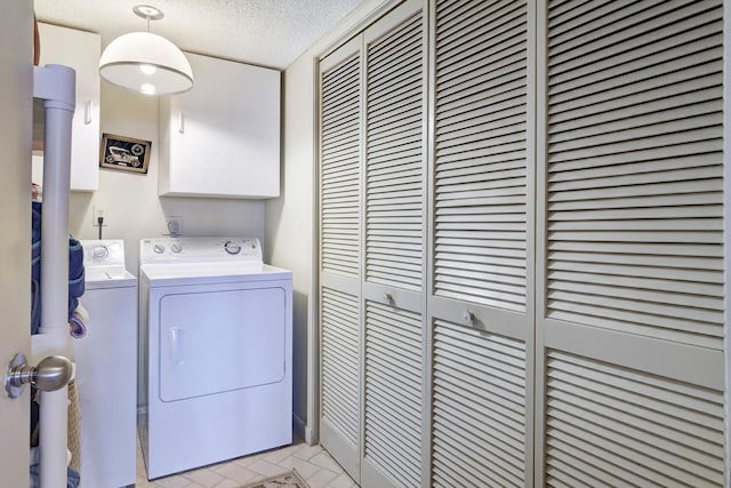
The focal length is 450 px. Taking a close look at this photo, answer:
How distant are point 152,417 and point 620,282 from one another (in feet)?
6.88

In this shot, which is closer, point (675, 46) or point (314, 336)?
point (675, 46)

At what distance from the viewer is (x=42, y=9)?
6.72ft

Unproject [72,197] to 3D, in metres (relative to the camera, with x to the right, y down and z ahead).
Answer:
(-1.67, -0.27, 2.54)

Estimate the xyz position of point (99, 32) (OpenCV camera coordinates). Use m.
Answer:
(-1.36, -1.08, 2.28)

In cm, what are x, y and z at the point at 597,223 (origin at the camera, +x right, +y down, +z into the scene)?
(57, -5, 110)

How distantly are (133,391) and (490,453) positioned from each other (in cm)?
164

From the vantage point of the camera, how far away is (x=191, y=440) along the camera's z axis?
7.33 feet

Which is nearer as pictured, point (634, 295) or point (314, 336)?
point (634, 295)

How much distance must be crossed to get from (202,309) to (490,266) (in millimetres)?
1515

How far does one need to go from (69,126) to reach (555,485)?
1398mm

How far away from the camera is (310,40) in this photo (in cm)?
237

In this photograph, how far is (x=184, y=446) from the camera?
222 centimetres

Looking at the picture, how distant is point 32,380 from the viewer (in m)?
0.65

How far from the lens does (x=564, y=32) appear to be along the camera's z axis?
1173 millimetres

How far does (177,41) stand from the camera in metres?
2.36

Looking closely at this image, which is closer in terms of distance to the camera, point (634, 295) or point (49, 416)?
point (49, 416)

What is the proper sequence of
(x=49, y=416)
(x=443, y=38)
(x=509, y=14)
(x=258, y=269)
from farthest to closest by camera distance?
(x=258, y=269) → (x=443, y=38) → (x=509, y=14) → (x=49, y=416)

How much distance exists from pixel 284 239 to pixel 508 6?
186cm

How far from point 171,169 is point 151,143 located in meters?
0.47

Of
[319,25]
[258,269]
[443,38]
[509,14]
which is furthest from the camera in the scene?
[258,269]

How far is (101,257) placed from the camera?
2.43 meters

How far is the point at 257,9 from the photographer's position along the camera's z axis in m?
2.02
